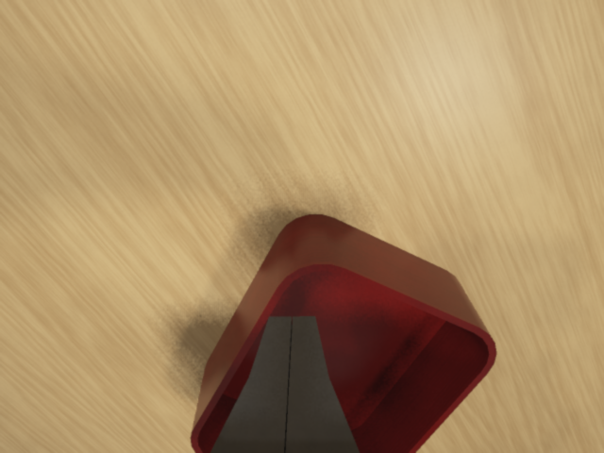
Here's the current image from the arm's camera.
Q: 20 centimetres: is the tray @ x=361, y=334 farther than that from the camera? (Y/N)
A: Y
Q: Does the camera see pixel x=71, y=202 from a shorter distance than pixel x=85, y=424? (Y/N)
A: Y
Q: Answer this for the image: pixel x=506, y=130 closer to the camera than pixel x=7, y=337? (Y/N)
A: Y
Q: Where along the depth axis is pixel x=14, y=352, counting from the camera (cm)?
A: 25.1 centimetres
Q: Pixel x=372, y=423: more than 20 centimetres from the lens or not? (Y/N)
A: Y
Q: please estimate depth for pixel x=375, y=417
Answer in cm.
A: 27.1 centimetres
Q: If I drew a straight line from pixel x=506, y=130 to pixel x=7, y=337, how long would it be (cm)?
A: 26.4 centimetres
